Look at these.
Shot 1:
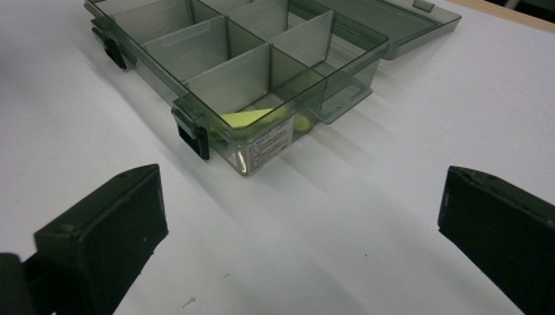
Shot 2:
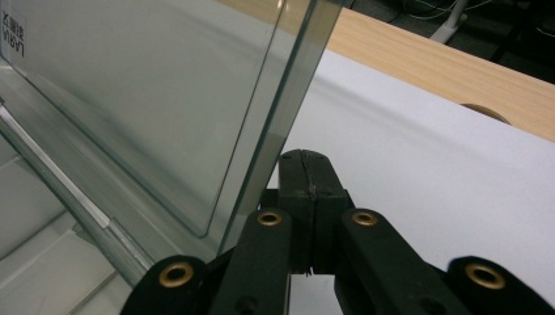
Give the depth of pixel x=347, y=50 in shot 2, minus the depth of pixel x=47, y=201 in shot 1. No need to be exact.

10 centimeters

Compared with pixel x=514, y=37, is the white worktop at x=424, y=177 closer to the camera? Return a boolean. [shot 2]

true

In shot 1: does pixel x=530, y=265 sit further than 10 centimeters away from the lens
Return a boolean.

false

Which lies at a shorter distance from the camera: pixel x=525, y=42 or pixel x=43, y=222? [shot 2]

pixel x=43, y=222

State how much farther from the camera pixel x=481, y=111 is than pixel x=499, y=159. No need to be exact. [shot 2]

roughly 5 centimeters

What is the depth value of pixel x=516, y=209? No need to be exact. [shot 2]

roughly 14 centimeters

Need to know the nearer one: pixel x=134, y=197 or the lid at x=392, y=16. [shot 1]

pixel x=134, y=197

